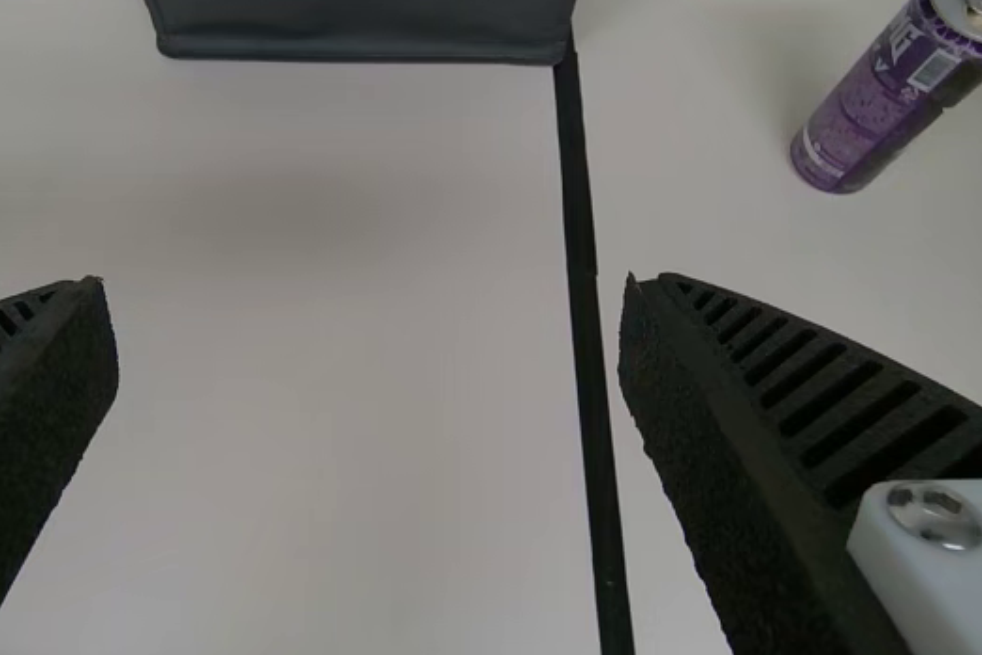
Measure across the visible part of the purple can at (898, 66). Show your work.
Actual span ≈ 5.1 cm
Opposite edges: (875, 43), (942, 109)
Apparent span = √((942 − 875)² + (109 − 43)²) = 94 px
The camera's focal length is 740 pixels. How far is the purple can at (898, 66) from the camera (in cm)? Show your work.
Distance = focal length × actual span ÷ apparent span = 740 × 5.1 ÷ 94 = 40.1 cm
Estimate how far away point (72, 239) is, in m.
0.471
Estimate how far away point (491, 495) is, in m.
0.413
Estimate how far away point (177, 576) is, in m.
0.391
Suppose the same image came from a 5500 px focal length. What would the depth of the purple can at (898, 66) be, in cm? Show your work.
Distance = focal length × actual span ÷ apparent span = 5500 × 5.1 ÷ 94 = 298.4 cm
